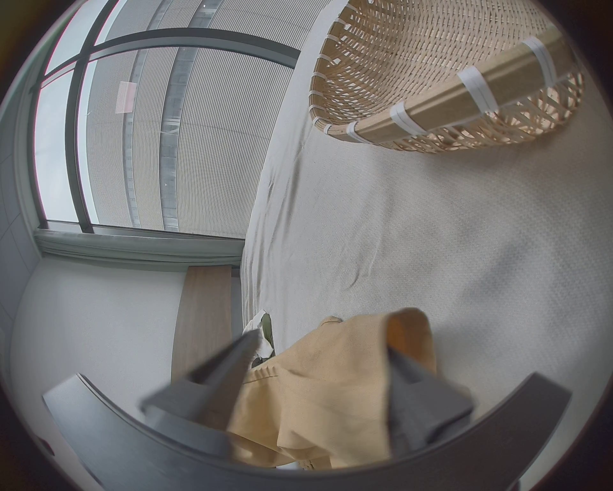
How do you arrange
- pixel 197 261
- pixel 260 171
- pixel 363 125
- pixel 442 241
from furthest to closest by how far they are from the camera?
pixel 197 261 → pixel 260 171 → pixel 442 241 → pixel 363 125

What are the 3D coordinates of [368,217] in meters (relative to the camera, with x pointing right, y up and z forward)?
(0.065, 0.030, 0.165)

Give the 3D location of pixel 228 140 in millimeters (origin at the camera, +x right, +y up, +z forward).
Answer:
(-500, 680, 898)

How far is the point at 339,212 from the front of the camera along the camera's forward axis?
21.3 centimetres

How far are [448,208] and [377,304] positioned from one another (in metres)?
0.103

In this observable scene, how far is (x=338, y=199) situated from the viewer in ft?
0.711

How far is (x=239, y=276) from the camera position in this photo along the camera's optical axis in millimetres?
1445

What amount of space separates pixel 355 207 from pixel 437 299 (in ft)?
0.412

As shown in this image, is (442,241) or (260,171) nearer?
(442,241)

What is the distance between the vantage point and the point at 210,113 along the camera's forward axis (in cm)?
75.2

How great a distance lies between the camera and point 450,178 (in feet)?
0.286

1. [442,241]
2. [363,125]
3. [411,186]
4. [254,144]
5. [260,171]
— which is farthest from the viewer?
[260,171]

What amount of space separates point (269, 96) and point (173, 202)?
1000 millimetres

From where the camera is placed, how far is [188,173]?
0.940 m

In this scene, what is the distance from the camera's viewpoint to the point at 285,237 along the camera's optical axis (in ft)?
1.298

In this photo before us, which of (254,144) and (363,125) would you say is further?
(254,144)

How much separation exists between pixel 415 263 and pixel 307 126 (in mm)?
372

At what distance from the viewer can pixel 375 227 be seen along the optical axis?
15.6cm

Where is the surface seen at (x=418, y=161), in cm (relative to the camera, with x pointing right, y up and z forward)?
(9.2, 7.0, 11.1)

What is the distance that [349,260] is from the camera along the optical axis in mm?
189

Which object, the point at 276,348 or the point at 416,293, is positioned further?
the point at 276,348

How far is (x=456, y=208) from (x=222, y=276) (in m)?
1.493

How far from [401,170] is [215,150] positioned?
1.174m
